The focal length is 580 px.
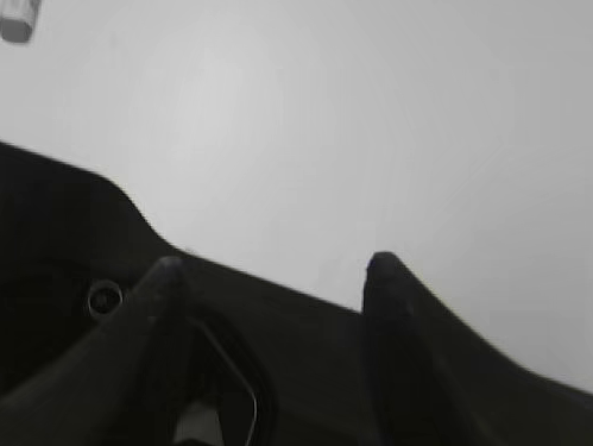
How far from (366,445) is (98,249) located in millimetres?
581

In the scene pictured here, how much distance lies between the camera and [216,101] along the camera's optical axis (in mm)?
313

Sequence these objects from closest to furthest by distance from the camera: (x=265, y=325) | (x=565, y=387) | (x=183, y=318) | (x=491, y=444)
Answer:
(x=491, y=444)
(x=183, y=318)
(x=565, y=387)
(x=265, y=325)

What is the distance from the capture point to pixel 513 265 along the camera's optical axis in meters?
0.30

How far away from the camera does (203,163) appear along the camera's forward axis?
310mm

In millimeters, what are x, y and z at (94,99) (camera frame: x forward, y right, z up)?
(314, -111, 68)

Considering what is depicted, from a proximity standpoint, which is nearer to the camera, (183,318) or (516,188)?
(183,318)

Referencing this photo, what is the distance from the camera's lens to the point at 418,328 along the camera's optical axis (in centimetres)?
9.1

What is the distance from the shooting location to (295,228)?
30.6 cm

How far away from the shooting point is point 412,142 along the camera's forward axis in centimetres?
30.9

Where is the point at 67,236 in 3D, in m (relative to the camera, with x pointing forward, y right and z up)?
(1.045, -0.411, -0.023)

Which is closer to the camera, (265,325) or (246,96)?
(246,96)

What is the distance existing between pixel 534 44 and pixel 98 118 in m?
0.24

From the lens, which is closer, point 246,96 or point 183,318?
point 183,318

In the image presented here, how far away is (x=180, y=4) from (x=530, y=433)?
30.3 cm

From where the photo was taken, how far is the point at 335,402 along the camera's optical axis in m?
1.05

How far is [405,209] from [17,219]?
3.066 feet

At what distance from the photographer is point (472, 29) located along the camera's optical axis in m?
0.31

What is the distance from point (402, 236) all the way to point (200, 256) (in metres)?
0.11

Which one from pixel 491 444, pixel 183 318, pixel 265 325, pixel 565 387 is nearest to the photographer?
pixel 491 444

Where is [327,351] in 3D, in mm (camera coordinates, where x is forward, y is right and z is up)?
(1057, 54, -226)

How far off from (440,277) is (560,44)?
141 millimetres

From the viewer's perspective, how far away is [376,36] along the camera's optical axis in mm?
314
